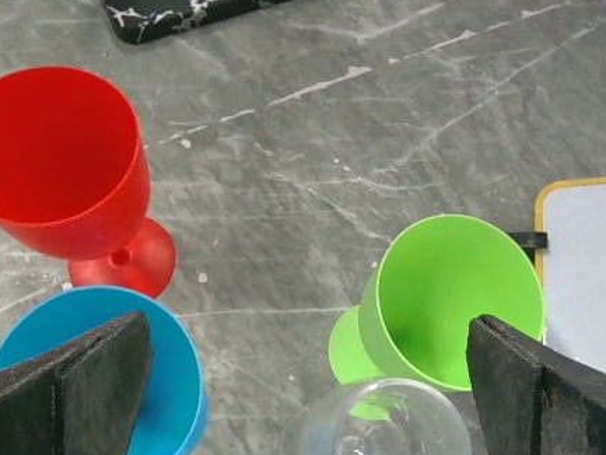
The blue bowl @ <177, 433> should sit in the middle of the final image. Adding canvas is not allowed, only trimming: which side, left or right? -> right
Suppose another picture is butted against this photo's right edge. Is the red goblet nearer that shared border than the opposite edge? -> no
